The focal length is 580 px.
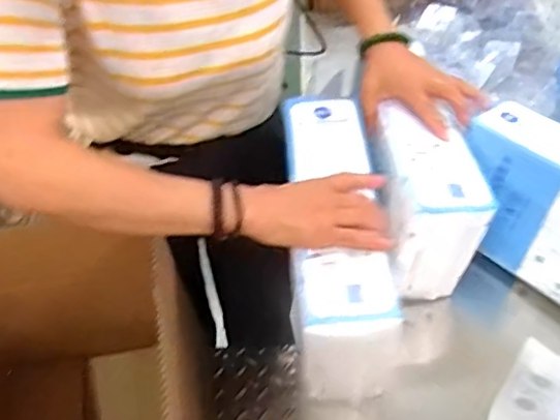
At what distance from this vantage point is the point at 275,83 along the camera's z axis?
2.399 ft

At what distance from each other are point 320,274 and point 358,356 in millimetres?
83

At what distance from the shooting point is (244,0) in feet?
1.996

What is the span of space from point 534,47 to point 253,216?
66.6 cm

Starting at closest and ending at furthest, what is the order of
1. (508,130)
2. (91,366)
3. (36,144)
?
1. (36,144)
2. (508,130)
3. (91,366)

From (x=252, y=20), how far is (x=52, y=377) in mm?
667

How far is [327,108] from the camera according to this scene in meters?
0.700

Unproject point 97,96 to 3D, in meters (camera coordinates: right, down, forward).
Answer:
(-0.200, -0.124, 0.634)

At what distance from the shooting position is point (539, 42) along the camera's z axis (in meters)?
0.953

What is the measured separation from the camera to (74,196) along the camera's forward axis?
0.527 m

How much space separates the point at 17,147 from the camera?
0.500 metres

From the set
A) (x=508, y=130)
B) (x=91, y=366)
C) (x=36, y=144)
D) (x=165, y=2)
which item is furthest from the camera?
(x=91, y=366)

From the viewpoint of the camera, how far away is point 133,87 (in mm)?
592

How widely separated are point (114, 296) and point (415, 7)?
72.2cm

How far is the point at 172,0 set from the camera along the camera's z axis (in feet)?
1.854

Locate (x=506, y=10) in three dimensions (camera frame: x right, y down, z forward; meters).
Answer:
(0.375, -0.329, 0.959)

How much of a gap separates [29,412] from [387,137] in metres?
0.711

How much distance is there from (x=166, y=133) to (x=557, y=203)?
1.466ft

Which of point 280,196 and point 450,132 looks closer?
point 280,196

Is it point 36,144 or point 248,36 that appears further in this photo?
point 248,36

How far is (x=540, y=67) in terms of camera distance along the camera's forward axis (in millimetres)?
951

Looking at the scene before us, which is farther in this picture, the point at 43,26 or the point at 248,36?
the point at 248,36

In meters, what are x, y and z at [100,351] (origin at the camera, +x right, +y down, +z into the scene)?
(-0.300, 0.236, 0.971)
